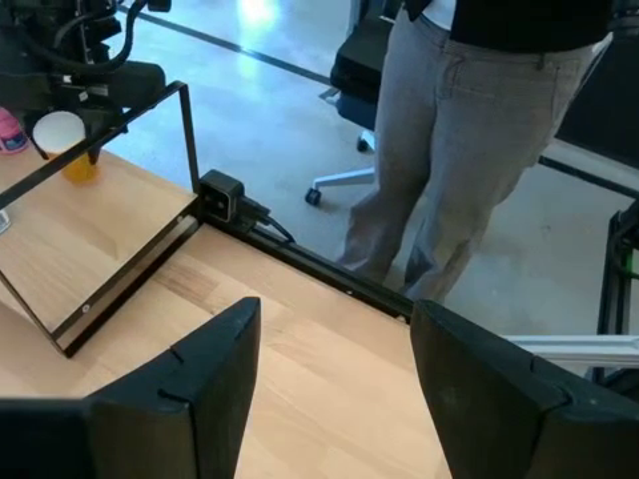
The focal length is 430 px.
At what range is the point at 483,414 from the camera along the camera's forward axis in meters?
0.07

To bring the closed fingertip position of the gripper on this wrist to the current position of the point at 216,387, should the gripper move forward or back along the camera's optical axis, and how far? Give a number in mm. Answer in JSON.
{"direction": "back", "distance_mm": 42}

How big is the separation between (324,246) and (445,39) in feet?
2.54

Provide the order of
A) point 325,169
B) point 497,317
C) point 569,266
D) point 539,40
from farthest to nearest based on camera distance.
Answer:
point 325,169
point 569,266
point 497,317
point 539,40

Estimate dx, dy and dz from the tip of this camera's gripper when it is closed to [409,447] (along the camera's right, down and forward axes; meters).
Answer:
(0.071, 0.156, 0.254)

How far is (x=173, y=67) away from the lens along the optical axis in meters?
2.03

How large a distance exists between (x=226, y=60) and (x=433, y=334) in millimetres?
2260

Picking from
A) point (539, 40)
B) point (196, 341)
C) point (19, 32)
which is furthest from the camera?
point (539, 40)

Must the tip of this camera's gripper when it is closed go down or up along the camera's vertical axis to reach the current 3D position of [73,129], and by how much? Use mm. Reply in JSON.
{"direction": "up", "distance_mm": 116}

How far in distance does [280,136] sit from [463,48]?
115.9cm

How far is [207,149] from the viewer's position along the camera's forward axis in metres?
1.60

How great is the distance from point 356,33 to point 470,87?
75.8 cm

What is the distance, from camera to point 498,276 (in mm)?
1295

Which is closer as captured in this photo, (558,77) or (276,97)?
(558,77)

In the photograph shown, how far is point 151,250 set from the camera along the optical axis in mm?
479

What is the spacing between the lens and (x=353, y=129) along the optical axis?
1.76 meters

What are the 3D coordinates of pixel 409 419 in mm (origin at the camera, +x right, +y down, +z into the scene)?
(79, 159, 381)

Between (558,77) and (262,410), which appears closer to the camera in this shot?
(262,410)

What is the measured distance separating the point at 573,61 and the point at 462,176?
0.716ft

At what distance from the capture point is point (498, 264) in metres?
1.33

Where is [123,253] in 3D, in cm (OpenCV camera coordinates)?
(-19.5, 1.4, 41.7)

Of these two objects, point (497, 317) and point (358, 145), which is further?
point (358, 145)

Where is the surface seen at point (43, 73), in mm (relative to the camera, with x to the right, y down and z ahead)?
(-219, -132, 330)

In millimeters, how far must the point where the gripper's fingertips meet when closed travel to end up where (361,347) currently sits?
330

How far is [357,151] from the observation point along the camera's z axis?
166.5cm

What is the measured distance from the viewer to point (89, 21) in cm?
33.8

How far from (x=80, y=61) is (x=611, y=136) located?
6.077ft
